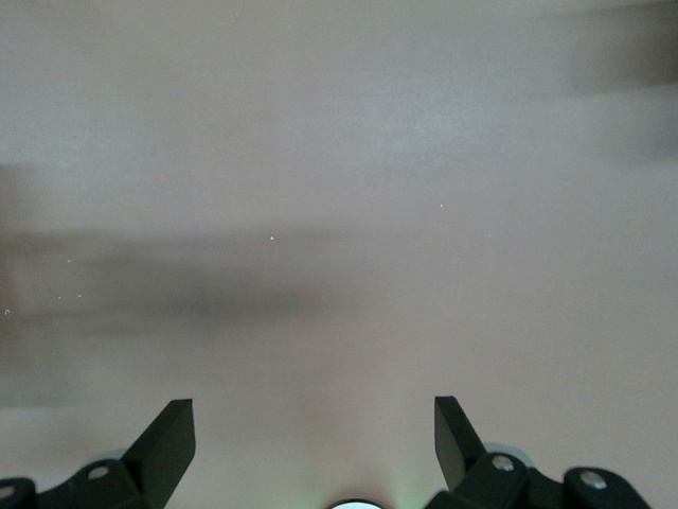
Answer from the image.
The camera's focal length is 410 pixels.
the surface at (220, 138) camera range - 22.4 in
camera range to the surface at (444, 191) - 22.5 in
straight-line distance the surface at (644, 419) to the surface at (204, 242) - 28.6 in
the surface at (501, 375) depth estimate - 24.7 in
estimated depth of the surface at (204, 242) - 23.7 in
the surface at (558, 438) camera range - 25.5 in
